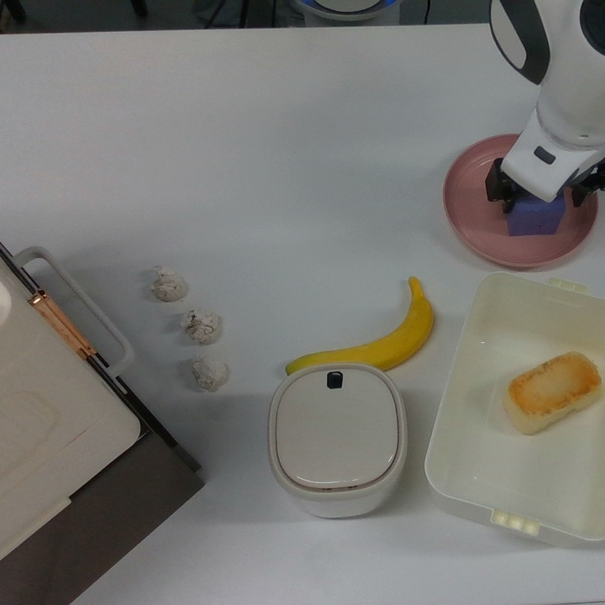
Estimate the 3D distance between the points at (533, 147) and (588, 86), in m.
0.109
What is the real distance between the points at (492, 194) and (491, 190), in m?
0.013
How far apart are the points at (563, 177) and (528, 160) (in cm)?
3.8
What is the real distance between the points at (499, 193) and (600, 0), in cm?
29.5
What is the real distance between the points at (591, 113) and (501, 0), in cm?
13.2
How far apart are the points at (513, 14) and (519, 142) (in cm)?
12.3
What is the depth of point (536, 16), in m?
0.661
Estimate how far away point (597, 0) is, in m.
0.614
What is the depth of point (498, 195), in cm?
88.5
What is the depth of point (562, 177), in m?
0.734
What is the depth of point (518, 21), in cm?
67.0
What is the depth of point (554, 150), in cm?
73.5
